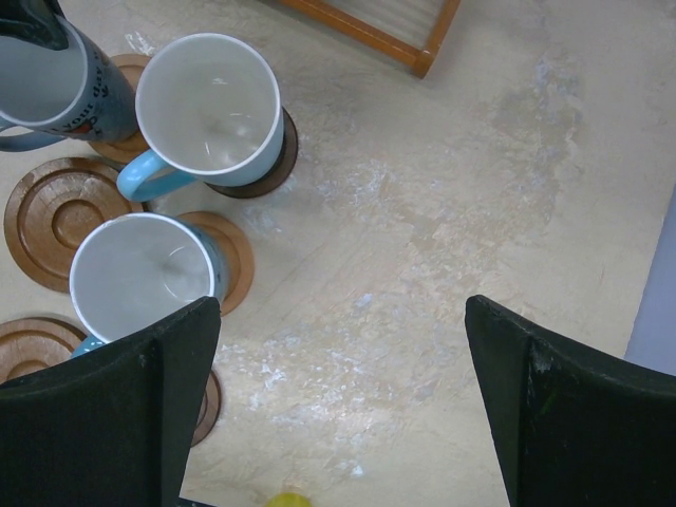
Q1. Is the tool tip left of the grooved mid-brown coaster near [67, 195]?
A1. no

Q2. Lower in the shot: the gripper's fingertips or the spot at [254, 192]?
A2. the gripper's fingertips

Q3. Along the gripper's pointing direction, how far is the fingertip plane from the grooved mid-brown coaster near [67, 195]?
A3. about 165 mm

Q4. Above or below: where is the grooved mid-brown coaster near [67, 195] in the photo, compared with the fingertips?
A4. above

